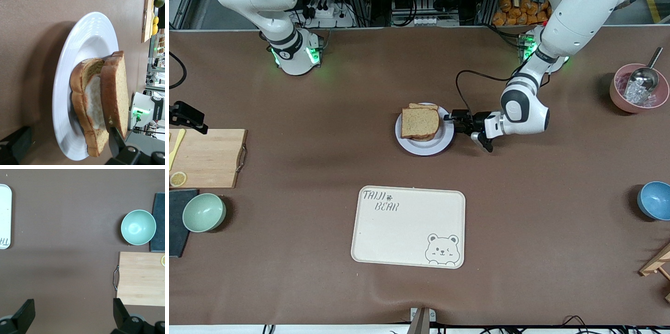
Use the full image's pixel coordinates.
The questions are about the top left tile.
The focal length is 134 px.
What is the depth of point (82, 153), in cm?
19.0
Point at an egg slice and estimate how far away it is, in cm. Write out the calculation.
Location: (91, 103)
Endpoints: (91, 78), (97, 129)
Span in pixels = √((97 − 91)² + (129 − 78)²) = 51 px
Real span ≈ 7.6 cm
Depth = focal length × real span / span in pixels = 134 × 7.6 / 51 = 20.0 cm
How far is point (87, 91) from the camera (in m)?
0.19
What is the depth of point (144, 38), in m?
0.77
